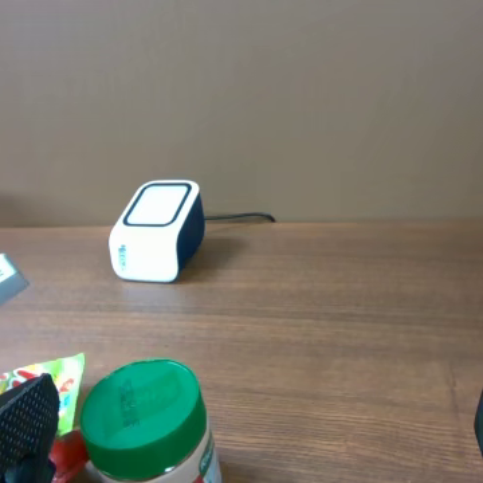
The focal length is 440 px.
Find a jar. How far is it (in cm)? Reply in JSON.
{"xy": [144, 417], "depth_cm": 22.2}
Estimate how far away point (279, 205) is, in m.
0.644
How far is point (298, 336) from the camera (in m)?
0.408
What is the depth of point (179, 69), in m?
0.575
